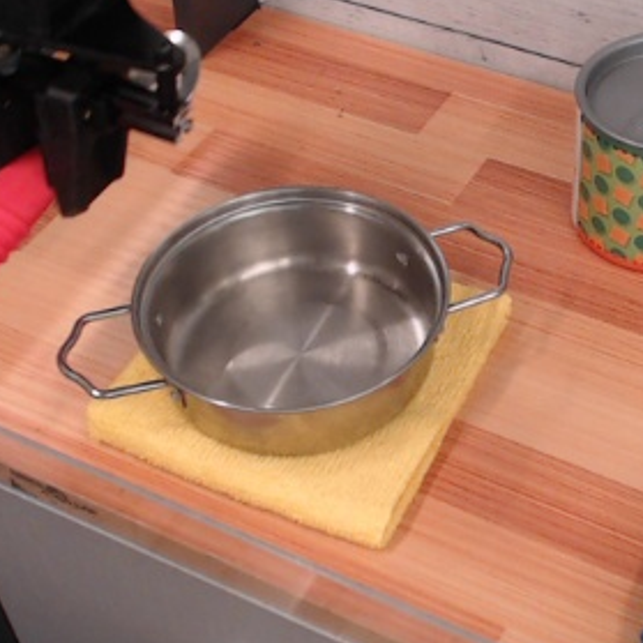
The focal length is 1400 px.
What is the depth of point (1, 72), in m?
0.427
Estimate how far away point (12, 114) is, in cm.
44.2
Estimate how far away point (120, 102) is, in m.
0.414
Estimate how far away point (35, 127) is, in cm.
45.6
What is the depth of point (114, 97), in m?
0.414
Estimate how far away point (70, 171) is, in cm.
42.9
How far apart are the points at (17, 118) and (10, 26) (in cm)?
4.7
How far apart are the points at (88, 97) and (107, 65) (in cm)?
1.2
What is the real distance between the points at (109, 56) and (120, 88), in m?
0.019
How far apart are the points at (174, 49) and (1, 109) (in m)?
0.069
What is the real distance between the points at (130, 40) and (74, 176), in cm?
5.0
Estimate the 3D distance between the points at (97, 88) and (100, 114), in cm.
0.9
